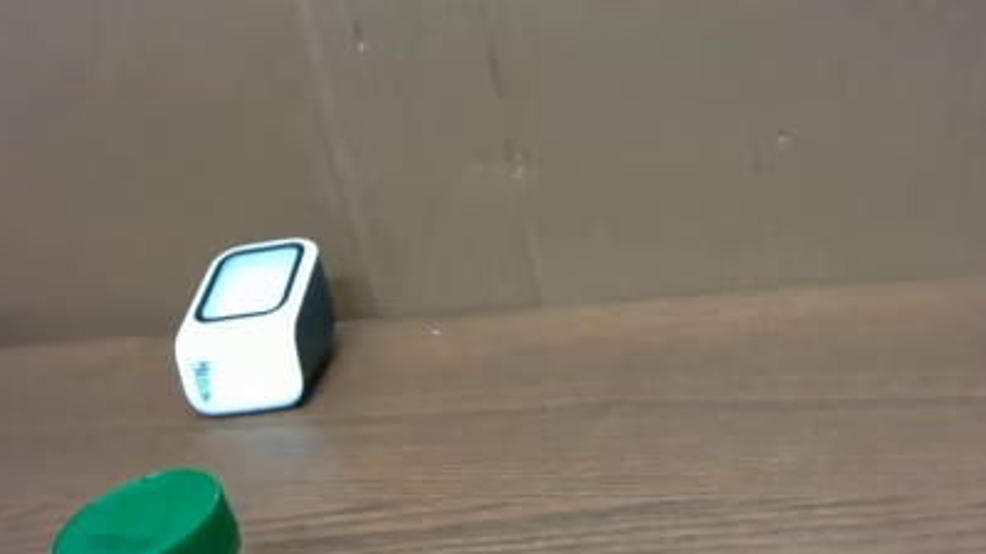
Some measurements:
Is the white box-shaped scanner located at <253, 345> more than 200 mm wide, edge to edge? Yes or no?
No
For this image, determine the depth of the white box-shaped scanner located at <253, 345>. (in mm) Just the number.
549
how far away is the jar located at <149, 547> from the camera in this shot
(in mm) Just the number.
299
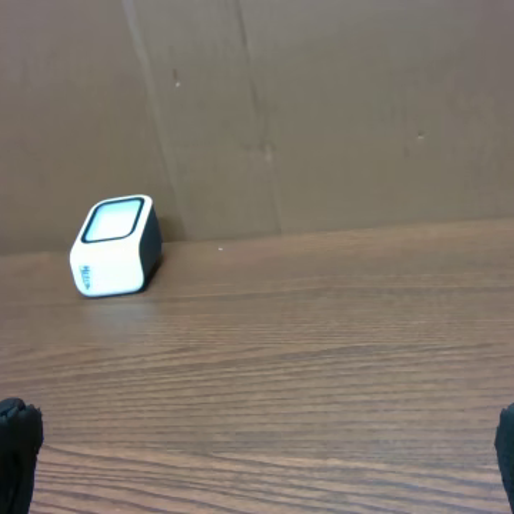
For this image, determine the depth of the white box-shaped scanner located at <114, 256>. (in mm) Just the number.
549
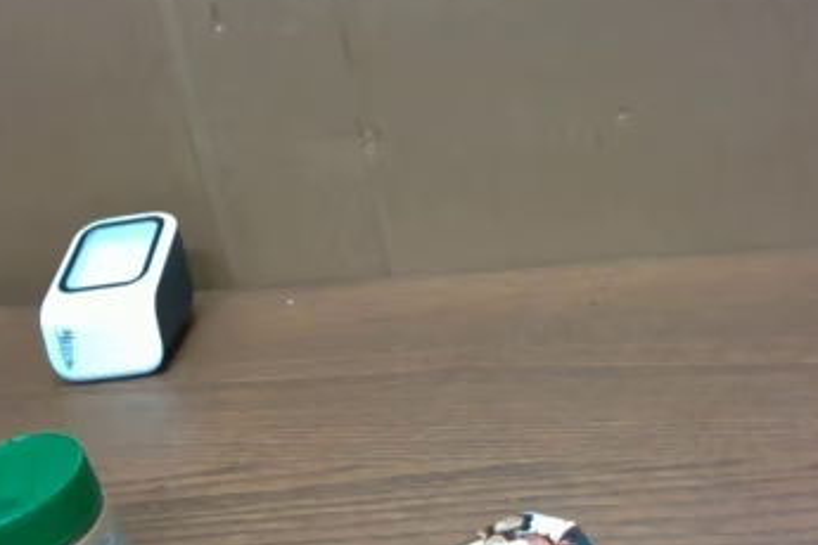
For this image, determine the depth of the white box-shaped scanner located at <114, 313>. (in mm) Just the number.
549
